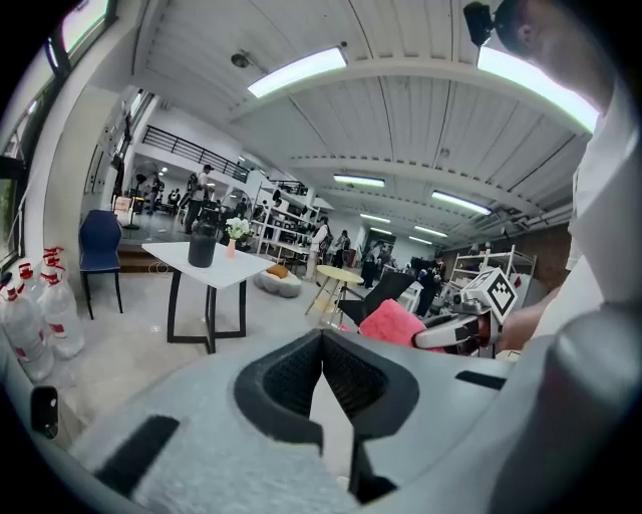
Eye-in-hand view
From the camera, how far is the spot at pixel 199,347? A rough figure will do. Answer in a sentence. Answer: The spot at pixel 199,347 lies at roughly 0.9 metres from the camera.
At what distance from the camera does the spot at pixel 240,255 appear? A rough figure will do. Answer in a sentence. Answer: The image puts the spot at pixel 240,255 at a depth of 1.1 metres.
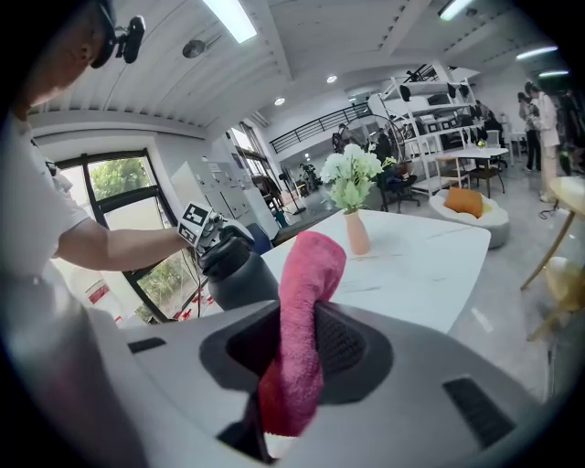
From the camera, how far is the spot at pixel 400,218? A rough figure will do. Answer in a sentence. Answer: The spot at pixel 400,218 lies at roughly 0.4 metres from the camera.
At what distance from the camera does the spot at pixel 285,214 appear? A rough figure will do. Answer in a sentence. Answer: The image puts the spot at pixel 285,214 at a depth of 3.9 metres.
